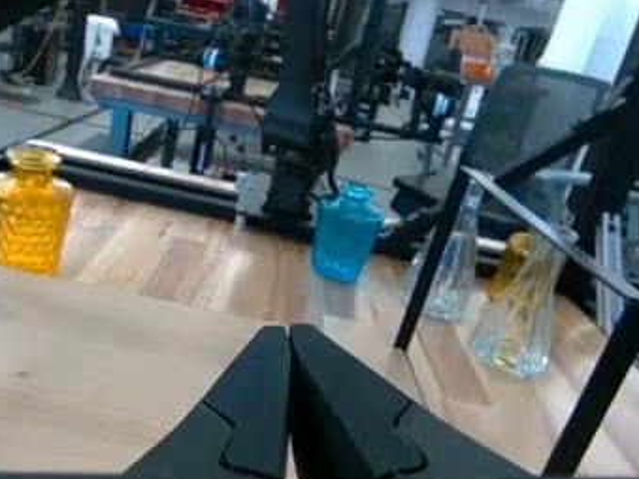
Before grasping the amber-yellow vase seen at x=31, y=197, does the gripper need to go left?
yep

For this image, determine the depth of the amber-yellow vase seen at x=31, y=197. (Unit: inches)
19.9 inches from the camera.

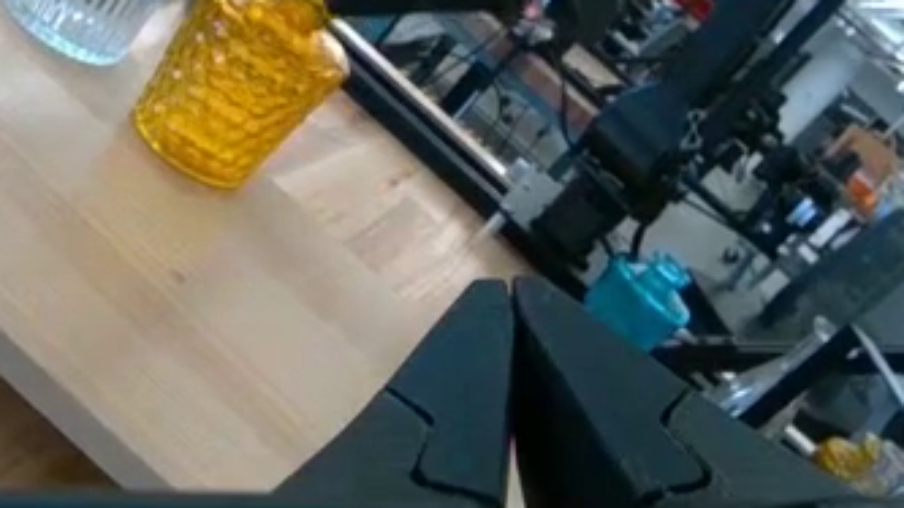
Before grasping the yellow vase, does the gripper need to go left?
yep

For this image, determine the depth of the yellow vase. (Unit: inches)
14.3 inches from the camera.

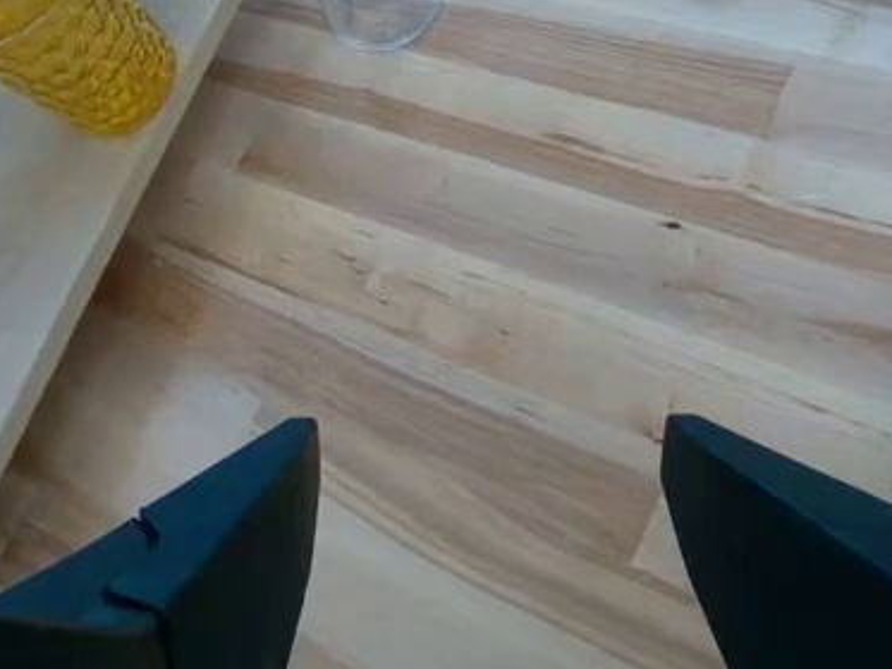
Before grasping the amber-yellow vase, does the gripper need to go left?
yep

For this image, determine the depth of the amber-yellow vase. (Unit: inches)
11.3 inches from the camera.

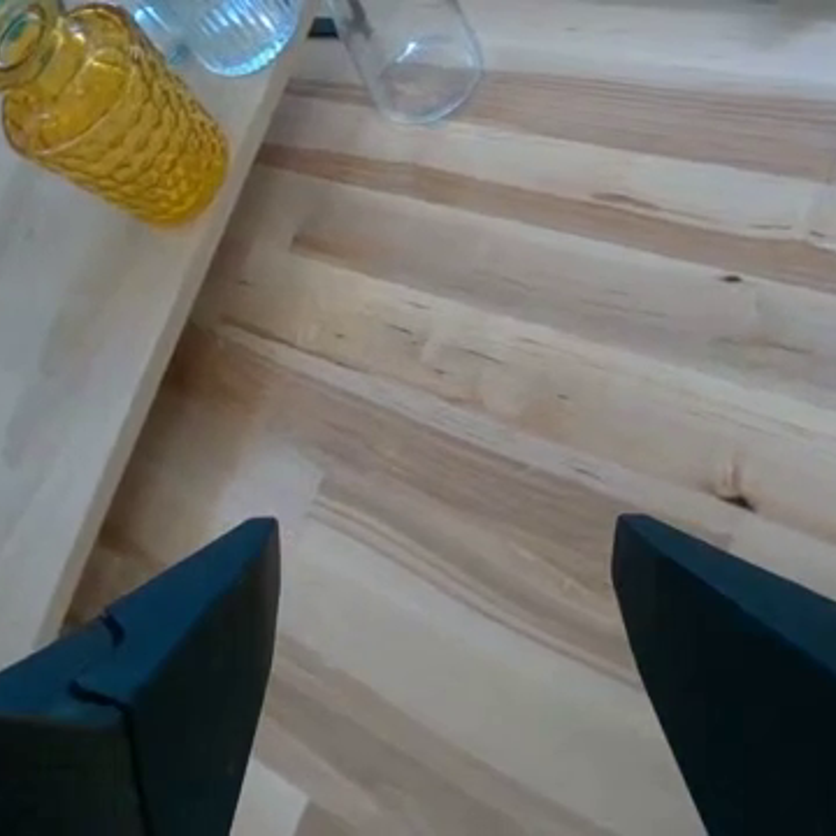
Before grasping the yellow vase, does the gripper need to go left?
yep

For this image, determine the depth of the yellow vase. (Unit: inches)
11.7 inches from the camera.

